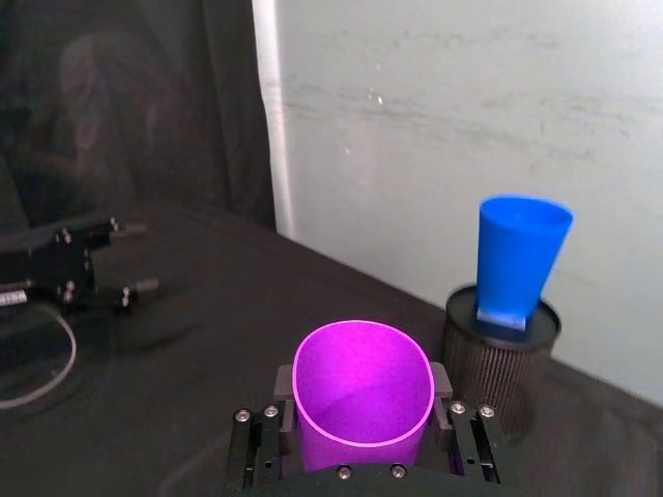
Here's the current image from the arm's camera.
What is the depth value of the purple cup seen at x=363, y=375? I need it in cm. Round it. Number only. 17
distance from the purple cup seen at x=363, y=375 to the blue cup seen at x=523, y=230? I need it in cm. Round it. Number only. 16
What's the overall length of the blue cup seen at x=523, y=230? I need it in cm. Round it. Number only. 10
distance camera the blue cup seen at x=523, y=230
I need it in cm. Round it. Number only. 27
